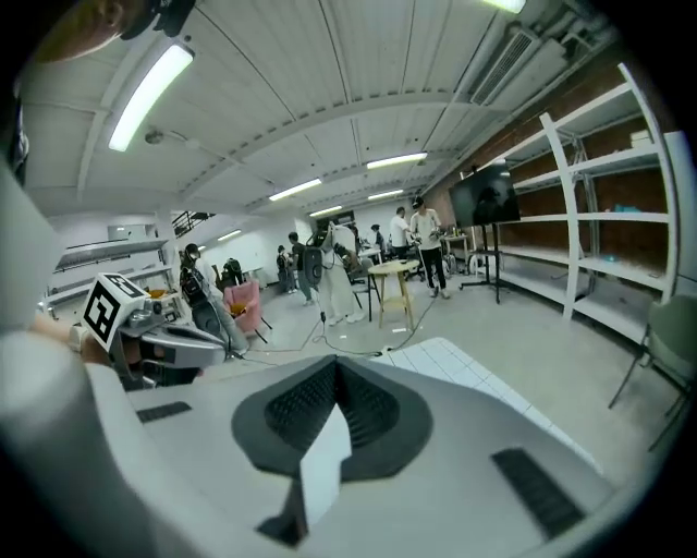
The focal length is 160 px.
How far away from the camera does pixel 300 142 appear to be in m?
2.14

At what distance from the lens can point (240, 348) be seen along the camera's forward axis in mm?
1991

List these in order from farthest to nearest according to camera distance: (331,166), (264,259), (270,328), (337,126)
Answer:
(264,259) > (331,166) > (270,328) > (337,126)

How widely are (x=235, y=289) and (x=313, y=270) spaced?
1474 millimetres

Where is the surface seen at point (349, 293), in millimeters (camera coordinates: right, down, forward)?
(103, 209, 2175)

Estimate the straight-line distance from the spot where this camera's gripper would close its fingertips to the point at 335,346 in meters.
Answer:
1.89

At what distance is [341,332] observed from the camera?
2.12 meters

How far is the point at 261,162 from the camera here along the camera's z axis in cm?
237.2

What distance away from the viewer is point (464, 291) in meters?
2.30

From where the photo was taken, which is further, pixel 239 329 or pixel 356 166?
pixel 356 166

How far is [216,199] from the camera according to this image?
2.93m

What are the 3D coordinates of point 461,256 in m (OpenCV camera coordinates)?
(3.382, -0.600, 4.046)

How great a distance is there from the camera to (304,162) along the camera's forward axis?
2814 mm

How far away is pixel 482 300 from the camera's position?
1868 mm

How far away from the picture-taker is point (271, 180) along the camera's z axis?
311.0cm

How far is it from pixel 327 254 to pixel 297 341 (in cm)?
122.6

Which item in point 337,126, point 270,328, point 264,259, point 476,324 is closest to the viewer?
point 476,324

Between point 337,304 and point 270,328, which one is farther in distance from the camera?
point 270,328

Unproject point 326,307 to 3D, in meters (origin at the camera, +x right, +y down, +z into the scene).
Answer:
(-0.210, 0.419, 2.279)

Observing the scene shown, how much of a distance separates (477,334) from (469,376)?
143.8cm

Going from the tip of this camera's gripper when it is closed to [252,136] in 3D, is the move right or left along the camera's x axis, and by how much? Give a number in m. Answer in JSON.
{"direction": "left", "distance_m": 1.170}

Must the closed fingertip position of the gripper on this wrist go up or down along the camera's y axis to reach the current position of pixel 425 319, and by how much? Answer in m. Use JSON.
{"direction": "down", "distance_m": 0.471}

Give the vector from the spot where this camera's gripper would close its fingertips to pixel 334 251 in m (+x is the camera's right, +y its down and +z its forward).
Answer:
(-0.068, -0.367, 1.818)

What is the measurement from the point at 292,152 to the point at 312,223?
298.1 centimetres

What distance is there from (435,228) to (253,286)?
9.781ft

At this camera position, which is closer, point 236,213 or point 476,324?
point 476,324

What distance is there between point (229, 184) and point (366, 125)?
2692mm
